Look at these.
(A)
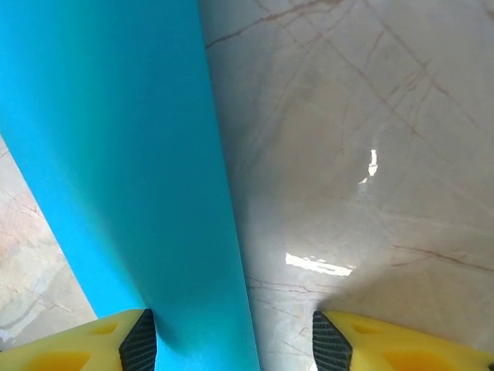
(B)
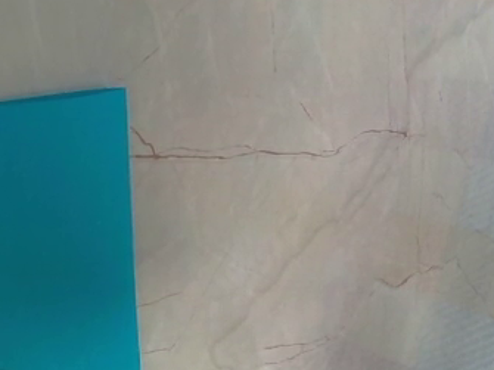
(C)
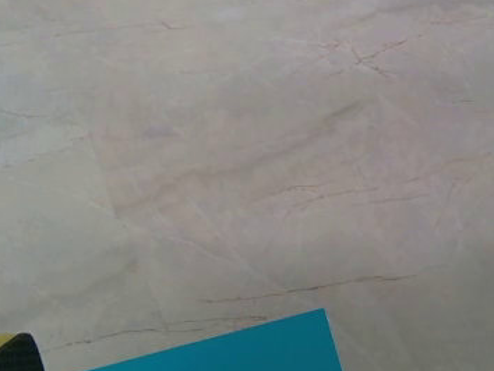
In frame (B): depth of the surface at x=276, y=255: 13.5 cm.
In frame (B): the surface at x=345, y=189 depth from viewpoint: 15.3 cm.
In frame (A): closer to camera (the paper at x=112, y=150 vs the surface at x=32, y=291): The paper at x=112, y=150.
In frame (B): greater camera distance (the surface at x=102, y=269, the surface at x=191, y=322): The surface at x=191, y=322.
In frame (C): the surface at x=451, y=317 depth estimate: 15.2 cm.
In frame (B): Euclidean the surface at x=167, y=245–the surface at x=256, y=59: 4.0 cm.
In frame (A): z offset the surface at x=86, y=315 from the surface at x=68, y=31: 10.6 cm.
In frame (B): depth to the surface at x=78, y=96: 8.4 cm.
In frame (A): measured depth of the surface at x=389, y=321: 8.2 cm.
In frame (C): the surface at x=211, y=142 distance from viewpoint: 20.0 cm.
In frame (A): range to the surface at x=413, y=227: 6.6 cm.
